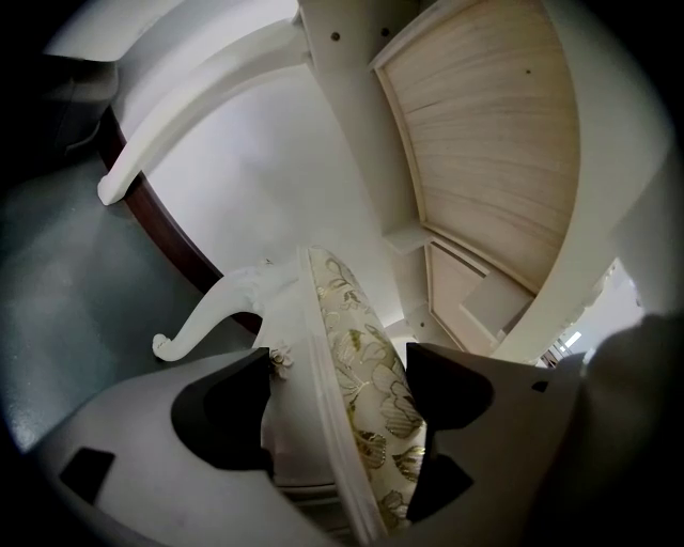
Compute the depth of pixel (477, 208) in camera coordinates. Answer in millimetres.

201 mm.

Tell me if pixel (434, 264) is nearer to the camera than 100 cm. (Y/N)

Y.

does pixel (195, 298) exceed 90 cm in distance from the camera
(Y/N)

N.

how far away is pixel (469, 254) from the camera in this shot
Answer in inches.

10.0 in.

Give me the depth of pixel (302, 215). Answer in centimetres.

37.3 cm.

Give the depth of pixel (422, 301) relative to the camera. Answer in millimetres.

604 mm.

